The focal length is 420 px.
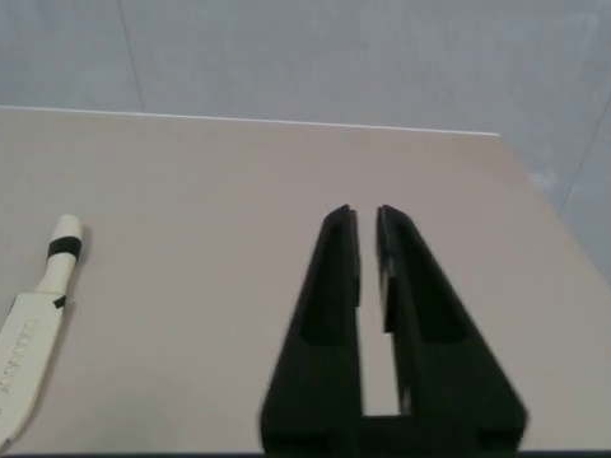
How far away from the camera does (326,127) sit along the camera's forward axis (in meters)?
0.588

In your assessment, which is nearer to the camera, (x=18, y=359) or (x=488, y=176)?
(x=18, y=359)

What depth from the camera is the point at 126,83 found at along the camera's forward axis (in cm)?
72.5

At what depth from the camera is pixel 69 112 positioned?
621mm

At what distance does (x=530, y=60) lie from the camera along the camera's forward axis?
63.5 cm

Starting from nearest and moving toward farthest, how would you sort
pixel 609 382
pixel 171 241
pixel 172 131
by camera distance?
1. pixel 609 382
2. pixel 171 241
3. pixel 172 131

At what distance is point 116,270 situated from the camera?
1.271ft

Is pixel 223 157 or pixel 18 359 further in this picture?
pixel 223 157

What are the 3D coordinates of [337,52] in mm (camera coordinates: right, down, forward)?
(53, -280, 658)

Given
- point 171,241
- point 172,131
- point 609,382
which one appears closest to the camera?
point 609,382

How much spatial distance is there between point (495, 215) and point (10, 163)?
1.880ft

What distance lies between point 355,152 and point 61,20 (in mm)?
519

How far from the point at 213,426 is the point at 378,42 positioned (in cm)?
58.3

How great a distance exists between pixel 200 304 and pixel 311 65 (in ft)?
1.534

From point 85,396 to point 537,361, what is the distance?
34.1 centimetres

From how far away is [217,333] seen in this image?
338mm

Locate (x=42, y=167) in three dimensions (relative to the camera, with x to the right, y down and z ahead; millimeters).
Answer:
(-309, -73, 514)

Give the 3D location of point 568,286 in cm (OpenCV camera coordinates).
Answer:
(25.1, 5.6, 37.4)

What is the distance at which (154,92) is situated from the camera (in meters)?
0.725

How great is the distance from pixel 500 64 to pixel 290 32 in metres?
0.338

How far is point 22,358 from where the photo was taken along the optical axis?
0.315 meters

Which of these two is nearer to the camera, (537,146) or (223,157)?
(223,157)

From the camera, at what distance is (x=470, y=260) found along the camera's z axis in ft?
1.304
